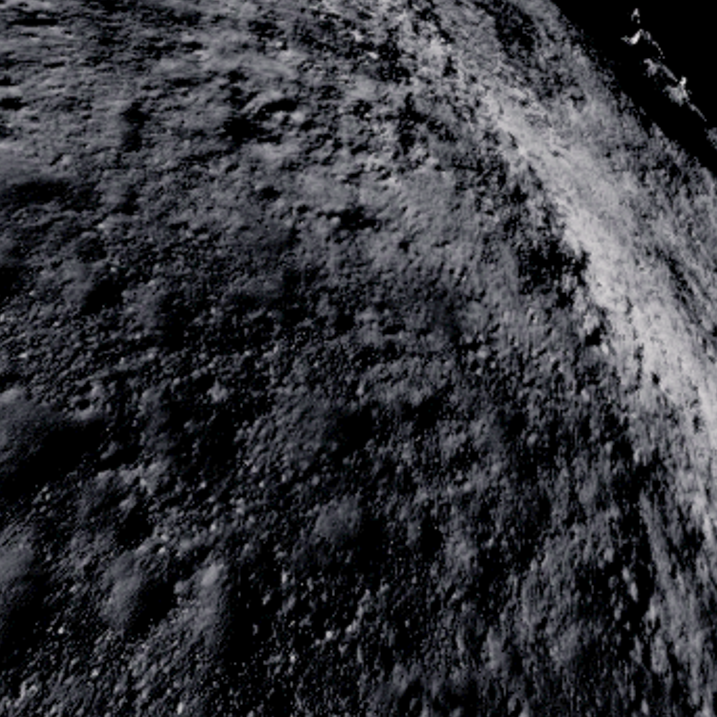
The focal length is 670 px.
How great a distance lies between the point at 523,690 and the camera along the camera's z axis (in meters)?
9.88

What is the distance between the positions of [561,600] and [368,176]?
1031 centimetres

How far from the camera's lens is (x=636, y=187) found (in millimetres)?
49910

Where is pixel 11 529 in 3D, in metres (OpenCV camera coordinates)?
(-3.36, 1.61, 7.70)

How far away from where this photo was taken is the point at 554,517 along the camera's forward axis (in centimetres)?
1263

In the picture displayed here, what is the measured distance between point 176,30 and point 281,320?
7876mm

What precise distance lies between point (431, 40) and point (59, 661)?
1192 inches

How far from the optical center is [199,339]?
1038 centimetres

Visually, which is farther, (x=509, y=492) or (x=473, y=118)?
(x=473, y=118)

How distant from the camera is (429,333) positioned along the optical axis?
13860 mm

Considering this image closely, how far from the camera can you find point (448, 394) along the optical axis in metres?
13.0

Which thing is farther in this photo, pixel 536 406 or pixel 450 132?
pixel 450 132

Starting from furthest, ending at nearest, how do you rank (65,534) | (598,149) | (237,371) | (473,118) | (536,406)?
1. (598,149)
2. (473,118)
3. (536,406)
4. (237,371)
5. (65,534)

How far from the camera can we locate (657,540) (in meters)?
14.5

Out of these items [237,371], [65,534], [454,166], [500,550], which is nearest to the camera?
[65,534]

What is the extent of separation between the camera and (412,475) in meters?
11.2

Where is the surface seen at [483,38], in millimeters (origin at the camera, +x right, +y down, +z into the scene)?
(8801, -22593, 43743)

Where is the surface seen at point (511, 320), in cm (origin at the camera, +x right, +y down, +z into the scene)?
(390, -98, 1652)

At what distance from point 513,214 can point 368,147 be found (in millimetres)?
6699

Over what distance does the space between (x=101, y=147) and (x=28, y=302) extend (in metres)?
3.57

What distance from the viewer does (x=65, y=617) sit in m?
7.52

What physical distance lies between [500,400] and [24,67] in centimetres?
1045
